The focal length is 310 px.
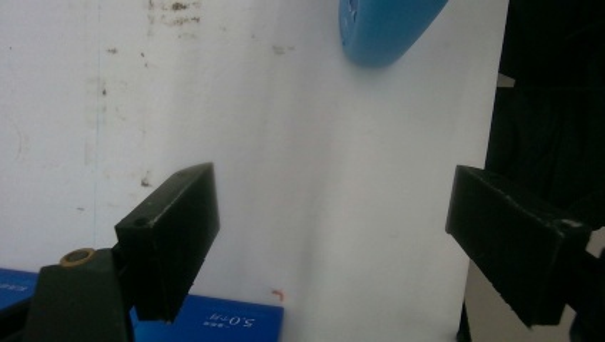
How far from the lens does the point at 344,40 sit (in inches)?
8.39

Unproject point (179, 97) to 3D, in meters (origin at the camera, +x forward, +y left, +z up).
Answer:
(0.234, 0.094, 0.056)

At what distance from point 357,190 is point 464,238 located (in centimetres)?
14.3

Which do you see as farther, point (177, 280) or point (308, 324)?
point (308, 324)

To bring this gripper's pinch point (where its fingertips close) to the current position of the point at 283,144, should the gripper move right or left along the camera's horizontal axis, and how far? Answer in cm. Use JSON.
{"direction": "left", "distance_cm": 2.4}

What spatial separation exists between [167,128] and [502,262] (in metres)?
0.228

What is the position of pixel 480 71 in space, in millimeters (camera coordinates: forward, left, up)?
(226, -130, 73)

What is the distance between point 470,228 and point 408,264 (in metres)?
0.164

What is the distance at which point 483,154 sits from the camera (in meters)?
0.232

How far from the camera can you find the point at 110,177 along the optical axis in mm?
242

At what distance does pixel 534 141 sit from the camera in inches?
13.00

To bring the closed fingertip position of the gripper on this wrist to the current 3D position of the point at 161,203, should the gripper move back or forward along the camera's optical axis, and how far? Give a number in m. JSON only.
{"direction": "back", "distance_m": 0.037}

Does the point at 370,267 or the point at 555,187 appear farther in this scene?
the point at 555,187

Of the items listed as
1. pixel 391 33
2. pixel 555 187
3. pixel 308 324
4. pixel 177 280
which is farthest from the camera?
pixel 555 187

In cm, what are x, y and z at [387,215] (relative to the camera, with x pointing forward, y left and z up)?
(23.8, -6.5, -3.4)

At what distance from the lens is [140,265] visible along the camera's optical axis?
0.226 feet

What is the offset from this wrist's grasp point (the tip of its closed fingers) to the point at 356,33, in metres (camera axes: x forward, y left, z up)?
(0.062, -0.021, 0.086)

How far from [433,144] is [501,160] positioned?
6.23 inches

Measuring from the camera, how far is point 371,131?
232 millimetres

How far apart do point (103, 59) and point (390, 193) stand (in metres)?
0.241

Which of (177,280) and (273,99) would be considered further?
(273,99)

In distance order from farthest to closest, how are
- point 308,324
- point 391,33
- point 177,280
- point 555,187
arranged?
point 555,187
point 308,324
point 391,33
point 177,280

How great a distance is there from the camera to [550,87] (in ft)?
1.120

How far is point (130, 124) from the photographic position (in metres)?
0.237

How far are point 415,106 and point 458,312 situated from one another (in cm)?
16.7

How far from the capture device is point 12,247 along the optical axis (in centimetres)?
25.0

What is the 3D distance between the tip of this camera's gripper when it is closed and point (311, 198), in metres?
0.126
